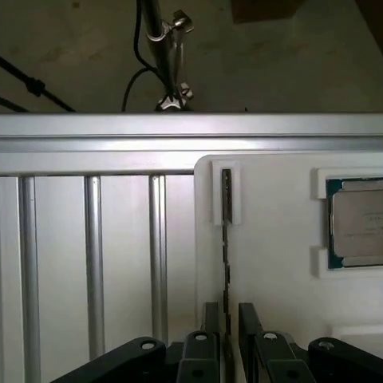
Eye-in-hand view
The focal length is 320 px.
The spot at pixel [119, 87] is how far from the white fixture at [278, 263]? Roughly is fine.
about 97cm

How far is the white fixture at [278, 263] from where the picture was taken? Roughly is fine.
about 19cm

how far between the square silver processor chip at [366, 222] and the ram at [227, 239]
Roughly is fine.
about 8cm

